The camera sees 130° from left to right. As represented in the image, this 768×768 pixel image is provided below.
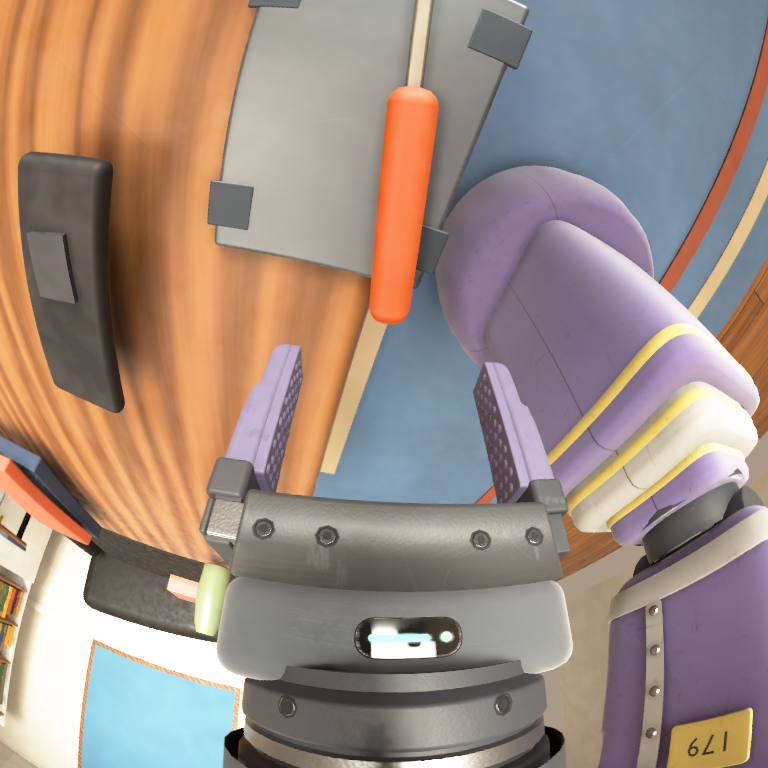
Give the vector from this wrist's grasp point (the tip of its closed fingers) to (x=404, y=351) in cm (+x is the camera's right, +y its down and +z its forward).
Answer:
(4.7, -7.4, 70.2)

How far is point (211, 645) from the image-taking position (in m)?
2.097

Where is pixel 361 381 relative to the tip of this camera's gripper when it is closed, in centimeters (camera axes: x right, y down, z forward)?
(-6.2, -0.1, 76.2)

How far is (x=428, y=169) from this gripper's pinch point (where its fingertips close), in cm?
10.3

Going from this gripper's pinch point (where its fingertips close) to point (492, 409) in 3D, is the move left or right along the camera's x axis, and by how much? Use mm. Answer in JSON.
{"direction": "right", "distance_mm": 34}

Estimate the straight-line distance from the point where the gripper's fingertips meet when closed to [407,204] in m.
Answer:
0.087

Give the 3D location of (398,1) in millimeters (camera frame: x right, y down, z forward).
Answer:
(7, -193, 92)

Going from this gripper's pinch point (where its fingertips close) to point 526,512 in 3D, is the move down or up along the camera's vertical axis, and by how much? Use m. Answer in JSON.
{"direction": "down", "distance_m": 0.035}

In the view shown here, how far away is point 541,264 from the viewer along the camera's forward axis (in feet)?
1.312

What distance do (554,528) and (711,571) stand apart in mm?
231

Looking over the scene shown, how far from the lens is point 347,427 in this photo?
3.353 ft

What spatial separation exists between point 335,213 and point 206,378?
0.191 m

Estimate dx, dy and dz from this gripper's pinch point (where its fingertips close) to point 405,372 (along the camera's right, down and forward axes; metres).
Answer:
(0.053, -0.024, 0.749)

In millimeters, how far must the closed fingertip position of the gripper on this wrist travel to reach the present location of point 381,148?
124

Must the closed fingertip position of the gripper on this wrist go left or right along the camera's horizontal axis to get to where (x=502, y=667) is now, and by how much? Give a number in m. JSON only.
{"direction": "right", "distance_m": 0.017}

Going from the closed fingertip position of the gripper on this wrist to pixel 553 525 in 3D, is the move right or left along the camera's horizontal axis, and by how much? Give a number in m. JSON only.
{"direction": "right", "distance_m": 0.042}

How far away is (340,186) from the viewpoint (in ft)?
0.553

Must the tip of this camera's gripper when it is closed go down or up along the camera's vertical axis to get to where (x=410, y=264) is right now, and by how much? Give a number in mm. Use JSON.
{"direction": "up", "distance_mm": 60}

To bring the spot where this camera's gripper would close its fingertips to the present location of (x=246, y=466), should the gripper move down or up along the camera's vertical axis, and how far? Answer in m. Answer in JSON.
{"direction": "down", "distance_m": 0.026}

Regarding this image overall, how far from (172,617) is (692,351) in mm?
3040
